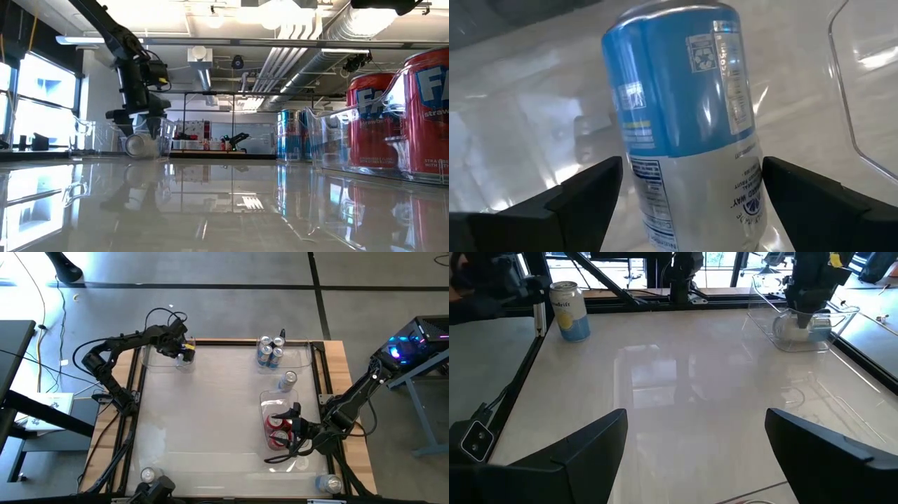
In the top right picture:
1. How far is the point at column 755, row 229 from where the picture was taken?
The z-distance from the camera to the point at column 755, row 229 is 3.8 inches.
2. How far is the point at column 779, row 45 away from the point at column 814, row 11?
The point at column 779, row 45 and the point at column 814, row 11 are 1.3 inches apart.
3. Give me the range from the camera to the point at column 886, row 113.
From the lens, the point at column 886, row 113 is about 6.8 inches away.
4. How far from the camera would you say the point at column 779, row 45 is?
The point at column 779, row 45 appears at a camera distance of 6.1 inches.
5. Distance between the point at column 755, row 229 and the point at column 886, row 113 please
The Euclidean distance from the point at column 755, row 229 to the point at column 886, row 113 measures 6.2 inches.
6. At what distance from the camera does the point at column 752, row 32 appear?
The image puts the point at column 752, row 32 at a depth of 6.0 inches.
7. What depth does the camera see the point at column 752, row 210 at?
In this image, the depth of the point at column 752, row 210 is roughly 3.7 inches.
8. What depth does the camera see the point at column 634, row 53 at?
The distance between the lens and the point at column 634, row 53 is 3.1 inches.
